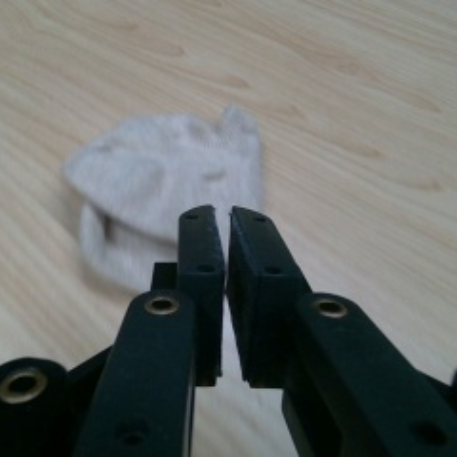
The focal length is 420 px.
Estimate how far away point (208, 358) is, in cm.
8.0
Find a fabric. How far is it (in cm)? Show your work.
Pixel: (170, 164)
Endpoints: (80, 238), (257, 133)
Span in the image = sqrt((257 - 80)**2 + (238 - 133)**2) = 206 px
Physical span ~ 9.6 cm
Depth = focal length * physical span / span in the image = 420 * 9.6 / 206 = 19.6 cm
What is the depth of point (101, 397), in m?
0.053
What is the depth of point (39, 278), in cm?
17.1
